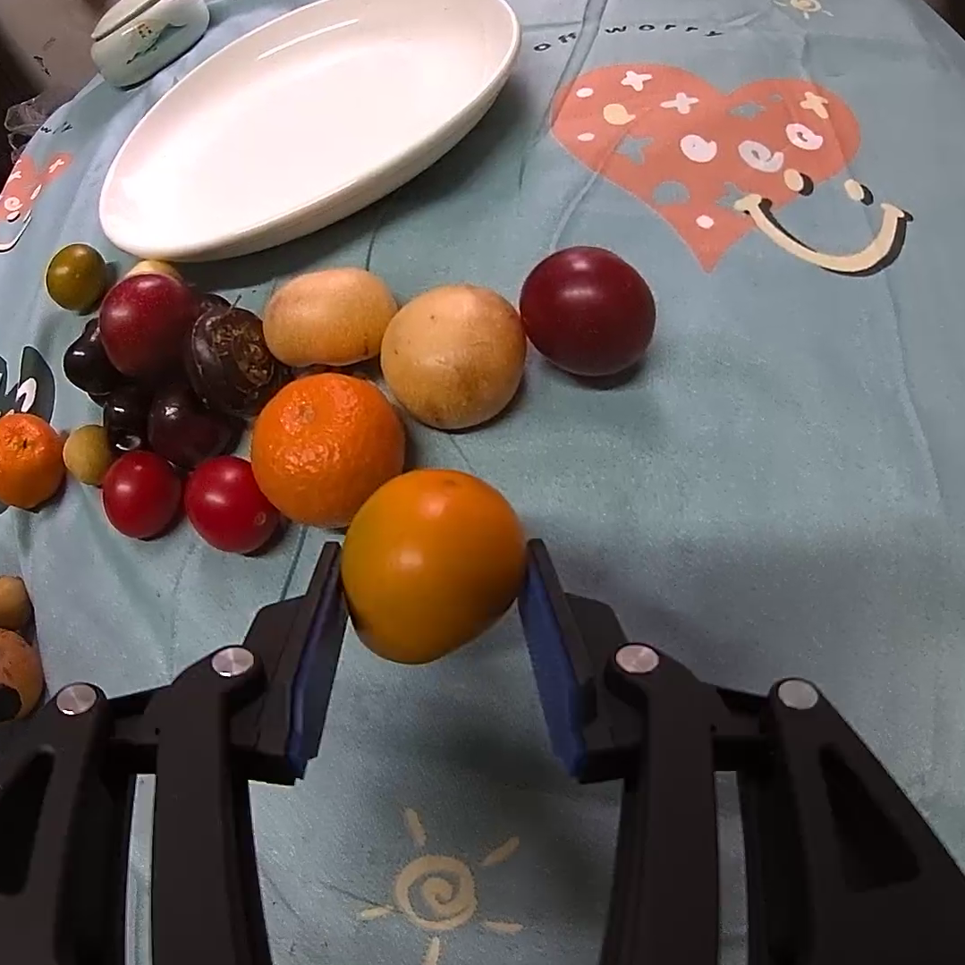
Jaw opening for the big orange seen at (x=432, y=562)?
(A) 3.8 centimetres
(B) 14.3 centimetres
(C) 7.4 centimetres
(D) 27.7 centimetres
A
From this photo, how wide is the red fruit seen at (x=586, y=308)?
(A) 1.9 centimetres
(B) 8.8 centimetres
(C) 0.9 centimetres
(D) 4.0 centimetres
D
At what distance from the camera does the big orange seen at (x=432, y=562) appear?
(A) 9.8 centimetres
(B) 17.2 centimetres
A
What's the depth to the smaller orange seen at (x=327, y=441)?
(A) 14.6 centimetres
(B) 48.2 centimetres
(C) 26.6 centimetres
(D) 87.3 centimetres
A
